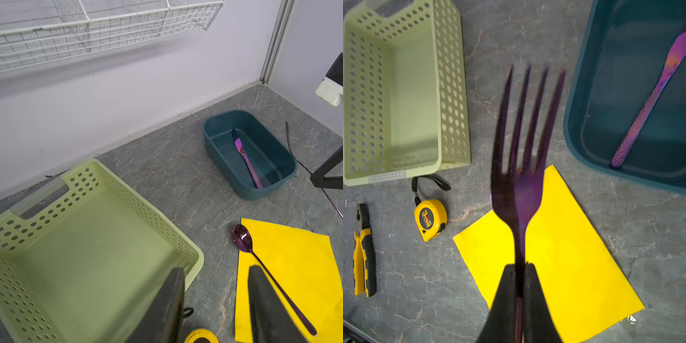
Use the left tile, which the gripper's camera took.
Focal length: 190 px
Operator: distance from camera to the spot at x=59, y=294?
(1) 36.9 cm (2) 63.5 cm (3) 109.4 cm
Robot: 1
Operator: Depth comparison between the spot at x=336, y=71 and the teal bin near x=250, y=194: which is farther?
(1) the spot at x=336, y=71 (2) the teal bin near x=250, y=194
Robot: 2
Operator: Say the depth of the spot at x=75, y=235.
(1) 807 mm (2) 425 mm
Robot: 2
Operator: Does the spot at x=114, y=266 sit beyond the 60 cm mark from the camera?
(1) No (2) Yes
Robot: 1
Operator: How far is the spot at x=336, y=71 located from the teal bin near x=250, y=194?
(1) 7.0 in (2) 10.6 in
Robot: 2
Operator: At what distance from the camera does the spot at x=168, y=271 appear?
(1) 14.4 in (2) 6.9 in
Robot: 1
